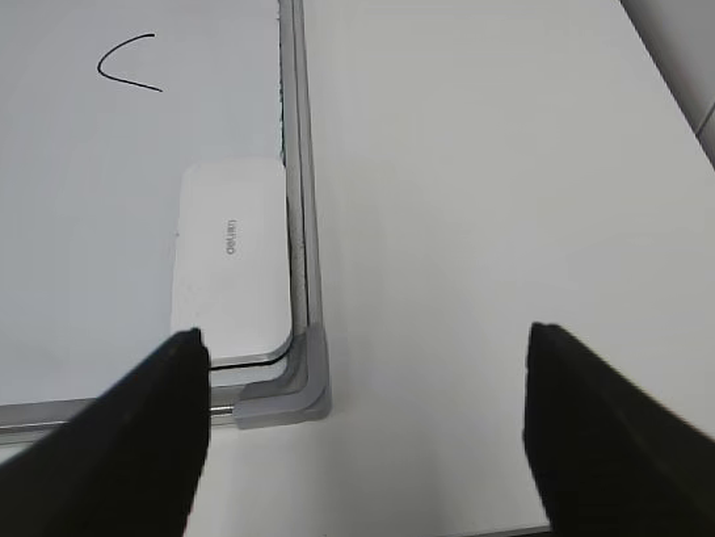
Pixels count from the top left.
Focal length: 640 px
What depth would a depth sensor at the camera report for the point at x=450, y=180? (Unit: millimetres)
roughly 440mm
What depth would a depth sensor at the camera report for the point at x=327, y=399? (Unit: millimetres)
roughly 343mm
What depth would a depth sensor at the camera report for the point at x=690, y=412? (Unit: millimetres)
roughly 350mm
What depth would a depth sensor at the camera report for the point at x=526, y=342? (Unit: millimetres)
roughly 373mm
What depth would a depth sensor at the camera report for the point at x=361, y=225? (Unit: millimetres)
roughly 417mm
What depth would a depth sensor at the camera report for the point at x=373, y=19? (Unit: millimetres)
roughly 538mm
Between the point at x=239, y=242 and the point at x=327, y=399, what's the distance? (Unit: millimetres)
roughly 110mm
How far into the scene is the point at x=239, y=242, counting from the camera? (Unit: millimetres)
roughly 387mm
